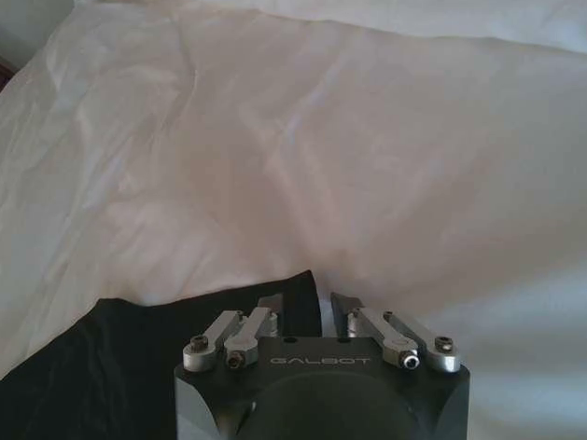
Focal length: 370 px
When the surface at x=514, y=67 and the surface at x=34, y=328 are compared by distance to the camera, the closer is the surface at x=514, y=67.
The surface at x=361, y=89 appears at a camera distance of 25.8 cm.
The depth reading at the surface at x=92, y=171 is 47.1 cm.
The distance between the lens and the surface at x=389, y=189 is 21.3 cm.
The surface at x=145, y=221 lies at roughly 34.8 cm from the camera.
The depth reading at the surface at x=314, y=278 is 22.1 cm.
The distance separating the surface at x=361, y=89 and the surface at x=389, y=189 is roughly 8.8 cm.
